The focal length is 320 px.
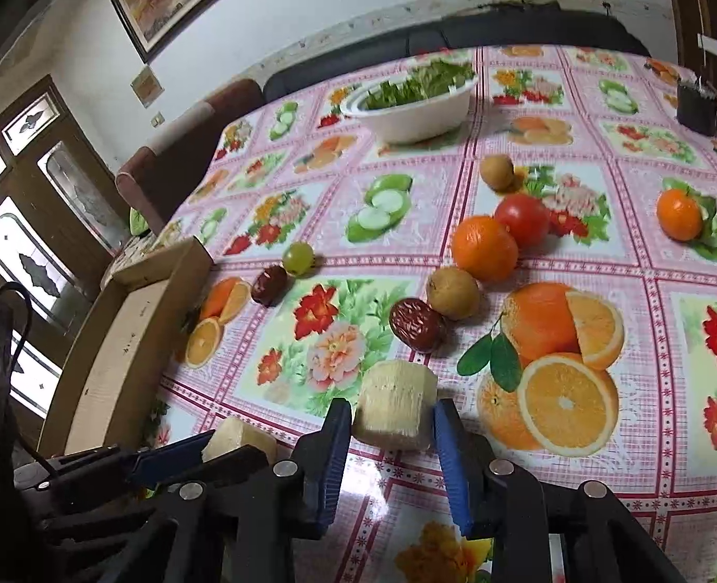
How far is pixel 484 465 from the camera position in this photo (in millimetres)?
73

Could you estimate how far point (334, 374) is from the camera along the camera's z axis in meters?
0.166

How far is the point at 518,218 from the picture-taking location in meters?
0.155

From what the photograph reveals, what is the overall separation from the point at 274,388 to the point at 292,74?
5.523ft

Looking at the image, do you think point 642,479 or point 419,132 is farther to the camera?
point 419,132

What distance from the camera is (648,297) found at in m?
0.116

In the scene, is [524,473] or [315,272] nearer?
[524,473]

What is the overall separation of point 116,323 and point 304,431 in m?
0.341

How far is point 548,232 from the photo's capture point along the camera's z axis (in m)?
0.155

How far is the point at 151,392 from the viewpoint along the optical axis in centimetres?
21.1

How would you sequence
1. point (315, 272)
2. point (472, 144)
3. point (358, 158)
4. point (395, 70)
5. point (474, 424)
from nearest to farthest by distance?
point (474, 424), point (315, 272), point (472, 144), point (358, 158), point (395, 70)

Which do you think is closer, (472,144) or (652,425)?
(652,425)

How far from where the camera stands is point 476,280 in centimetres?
15.3

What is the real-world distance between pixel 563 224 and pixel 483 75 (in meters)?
0.302

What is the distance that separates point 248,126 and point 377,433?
0.585 meters

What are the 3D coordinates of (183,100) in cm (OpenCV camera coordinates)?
(-130.0, -141.3, 179.1)

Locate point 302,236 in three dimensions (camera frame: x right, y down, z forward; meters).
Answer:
(-0.047, -0.047, 0.267)

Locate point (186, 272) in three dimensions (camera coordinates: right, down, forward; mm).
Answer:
(-160, -21, 269)

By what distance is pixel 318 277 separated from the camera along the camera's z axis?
224mm

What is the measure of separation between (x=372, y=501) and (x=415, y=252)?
14.5 cm

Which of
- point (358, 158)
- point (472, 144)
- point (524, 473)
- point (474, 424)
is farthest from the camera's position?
point (358, 158)

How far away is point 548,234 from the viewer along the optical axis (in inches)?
6.66

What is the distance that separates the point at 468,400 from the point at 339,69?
155.8 cm
